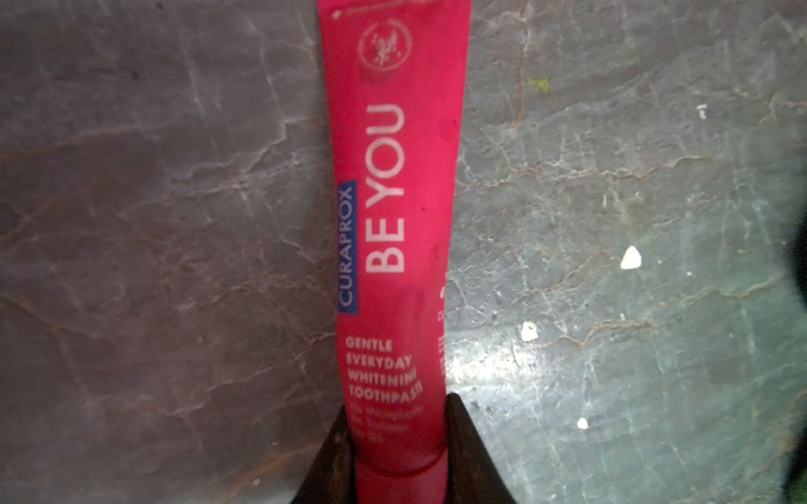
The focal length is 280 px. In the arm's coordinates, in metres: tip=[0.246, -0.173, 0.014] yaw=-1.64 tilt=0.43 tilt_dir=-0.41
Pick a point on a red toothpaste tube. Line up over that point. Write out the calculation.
Red toothpaste tube: at (393, 46)
Going straight down, the gripper lands at: (401, 409)
Error right in the image: about -0.004 m
Error up in the image: about 0.102 m
Image right, in the arm's axes = (cos(yaw), sin(yaw)) = (cos(-1.64), sin(-1.64)) = (-0.069, -0.998)
Image up, in the arm's axes = (-sin(yaw), cos(yaw)) = (0.998, -0.069)
Move = error right * image right + error up * image up = -0.004 * (-0.069, -0.998) + 0.102 * (0.998, -0.069) = (0.102, -0.003) m
Goal = tip + move = (0.246, -0.173) + (0.102, -0.003) = (0.348, -0.176) m
Length of the move = sqrt(0.102^2 + (-0.003)^2) = 0.102 m
Lined up to begin with (within 0.02 m)? 0.102 >= 0.02, so no
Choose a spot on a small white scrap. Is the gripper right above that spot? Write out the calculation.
Small white scrap: at (631, 259)
Going straight down, the gripper lands at: (401, 409)
Error right in the image: about 0.091 m
Error up in the image: about 0.045 m
Image right, in the arm's axes = (cos(yaw), sin(yaw)) = (cos(-1.64), sin(-1.64)) = (-0.069, -0.998)
Image up, in the arm's axes = (-sin(yaw), cos(yaw)) = (0.998, -0.069)
Move = error right * image right + error up * image up = 0.091 * (-0.069, -0.998) + 0.045 * (0.998, -0.069) = (0.039, -0.094) m
Goal = tip + move = (0.246, -0.173) + (0.039, -0.094) = (0.285, -0.267) m
Length of the move = sqrt(0.039^2 + (-0.094)^2) = 0.102 m
Lined up (within 0.02 m)? 0.102 >= 0.02, so no
